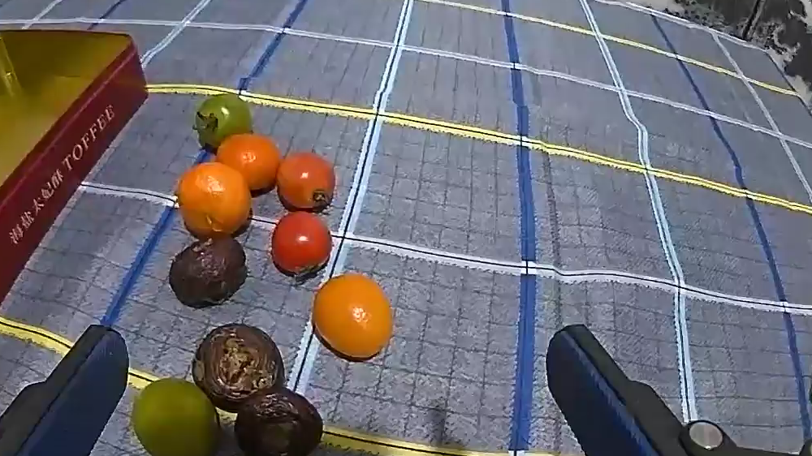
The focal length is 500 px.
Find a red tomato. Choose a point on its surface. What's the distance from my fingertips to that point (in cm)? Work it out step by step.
Where the fingertips would meet: at (339, 321), depth ≈ 12.9 cm
Red tomato: at (301, 239), depth ≈ 24.4 cm
Forward = object depth - fingertip depth = 24.4 - 12.9 = 11.5 cm
Right of the fingertips ≈ -1.8 cm
Down from the fingertips ≈ -0.9 cm
Straight-line distance = √(forward² + right² + down²) = √(11.5² + (-1.8)² + (-0.9)²) = 11.7 cm
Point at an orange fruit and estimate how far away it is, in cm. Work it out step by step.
Position in the image: (211, 191)
Opposite edges: (178, 203), (249, 194)
Size in pixels = √((249 - 178)² + (203 - 194)²) = 72 px
Real size ≈ 3.8 cm
Depth = focal length × real size / size in pixels = 500 × 3.8 / 72 = 26.4 cm
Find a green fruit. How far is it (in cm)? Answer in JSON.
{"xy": [175, 422], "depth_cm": 17.1}
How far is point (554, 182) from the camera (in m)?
0.31
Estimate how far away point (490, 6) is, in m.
0.49
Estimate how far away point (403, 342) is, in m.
0.23
